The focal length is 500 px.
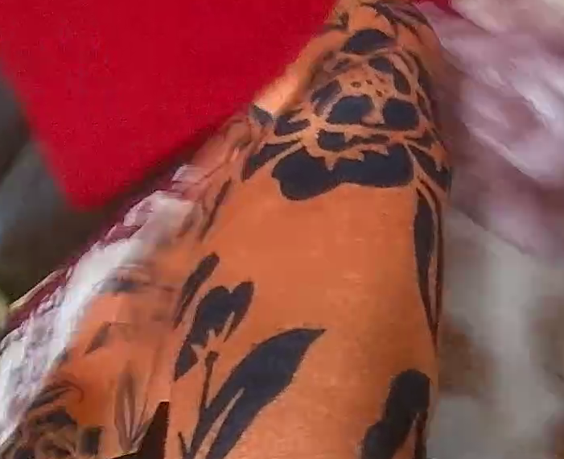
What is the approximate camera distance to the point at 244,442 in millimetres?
73

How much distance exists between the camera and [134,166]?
44.9cm

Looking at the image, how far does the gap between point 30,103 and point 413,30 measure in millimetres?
463

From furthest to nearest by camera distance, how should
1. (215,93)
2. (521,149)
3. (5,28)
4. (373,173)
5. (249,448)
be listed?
(5,28)
(215,93)
(521,149)
(373,173)
(249,448)

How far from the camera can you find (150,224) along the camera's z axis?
34.7 centimetres

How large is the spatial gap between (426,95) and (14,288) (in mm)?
704

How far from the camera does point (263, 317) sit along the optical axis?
88 mm

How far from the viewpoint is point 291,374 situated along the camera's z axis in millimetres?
77

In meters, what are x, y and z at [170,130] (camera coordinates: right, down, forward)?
(-0.095, -0.087, 0.415)

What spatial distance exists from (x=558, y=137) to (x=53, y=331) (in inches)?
16.43

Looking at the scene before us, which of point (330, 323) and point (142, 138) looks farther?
point (142, 138)

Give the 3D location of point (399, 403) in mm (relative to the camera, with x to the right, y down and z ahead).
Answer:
(20, 28, 77)

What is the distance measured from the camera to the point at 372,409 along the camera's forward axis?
74mm

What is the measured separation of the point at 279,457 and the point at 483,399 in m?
0.06

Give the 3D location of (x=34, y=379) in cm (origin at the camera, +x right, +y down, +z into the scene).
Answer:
(-23.5, 13.9, 41.2)

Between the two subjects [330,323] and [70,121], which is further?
[70,121]

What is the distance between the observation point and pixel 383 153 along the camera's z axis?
0.367 feet

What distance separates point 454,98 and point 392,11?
0.135 feet

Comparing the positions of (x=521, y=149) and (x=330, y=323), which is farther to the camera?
(x=521, y=149)

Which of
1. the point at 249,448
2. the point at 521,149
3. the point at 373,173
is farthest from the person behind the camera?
the point at 521,149

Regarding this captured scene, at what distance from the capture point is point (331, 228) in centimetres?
9.7

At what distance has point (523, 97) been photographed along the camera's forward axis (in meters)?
0.16

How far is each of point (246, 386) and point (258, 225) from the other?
3.9 centimetres
